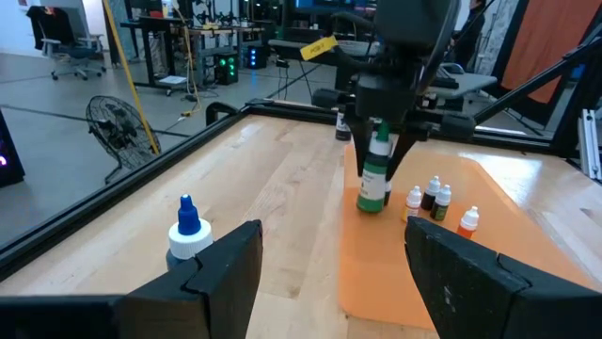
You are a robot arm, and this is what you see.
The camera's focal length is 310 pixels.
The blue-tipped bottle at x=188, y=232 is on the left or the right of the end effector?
Should be left.

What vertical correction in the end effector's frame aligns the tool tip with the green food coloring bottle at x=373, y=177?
Go 7.8 centimeters down.

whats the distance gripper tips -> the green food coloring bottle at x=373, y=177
About 27.7 centimeters straight-line.

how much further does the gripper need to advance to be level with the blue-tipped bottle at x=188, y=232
I'd say 7.3 centimeters.

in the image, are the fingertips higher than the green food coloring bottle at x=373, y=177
No.

